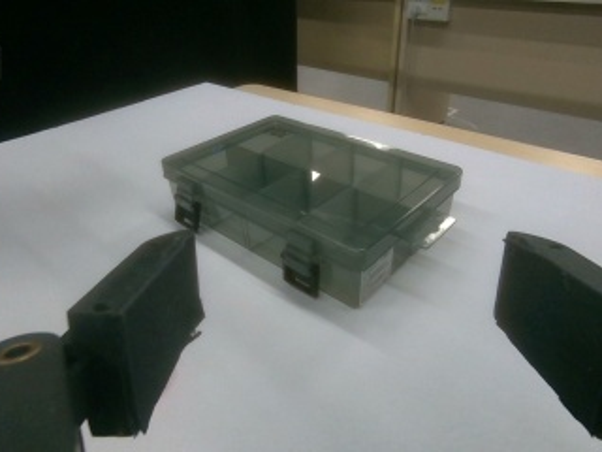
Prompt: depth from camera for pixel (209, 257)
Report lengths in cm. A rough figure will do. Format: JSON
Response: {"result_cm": 30}

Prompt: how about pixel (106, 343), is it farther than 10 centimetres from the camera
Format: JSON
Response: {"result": false}

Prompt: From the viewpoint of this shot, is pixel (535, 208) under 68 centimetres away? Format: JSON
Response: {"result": true}

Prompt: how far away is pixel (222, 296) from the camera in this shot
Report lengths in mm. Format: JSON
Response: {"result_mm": 264}

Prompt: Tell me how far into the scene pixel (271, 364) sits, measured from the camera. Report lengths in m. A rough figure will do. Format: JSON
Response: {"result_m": 0.22}

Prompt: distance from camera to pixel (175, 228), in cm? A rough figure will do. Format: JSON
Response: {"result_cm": 33}

